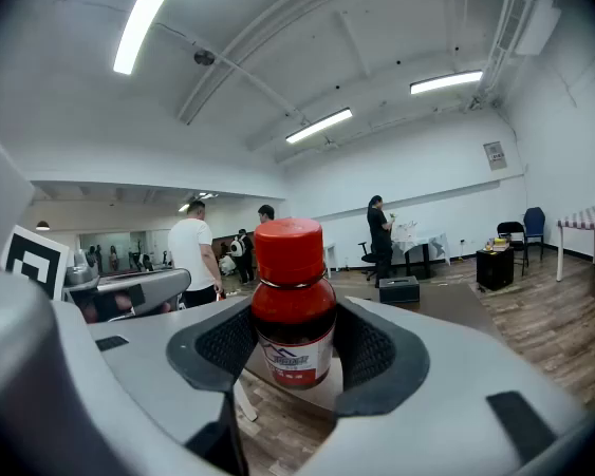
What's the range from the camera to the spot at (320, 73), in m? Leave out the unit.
1.821

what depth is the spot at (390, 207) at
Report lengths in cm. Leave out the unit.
339.4

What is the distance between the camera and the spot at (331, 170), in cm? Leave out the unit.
398.7

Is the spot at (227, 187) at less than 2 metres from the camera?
no

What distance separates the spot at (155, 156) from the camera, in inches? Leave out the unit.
73.5

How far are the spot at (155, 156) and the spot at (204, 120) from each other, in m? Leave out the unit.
1.318

